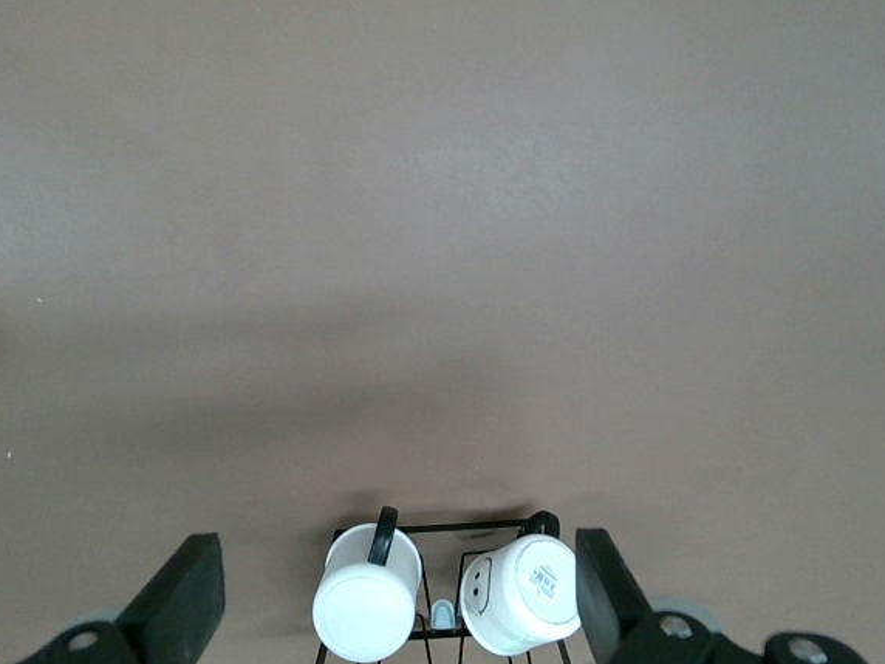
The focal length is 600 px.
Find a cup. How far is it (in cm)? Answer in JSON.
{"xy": [365, 595], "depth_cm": 49.5}
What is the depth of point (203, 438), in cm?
62.4
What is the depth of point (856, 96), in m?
0.581
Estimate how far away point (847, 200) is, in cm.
59.7
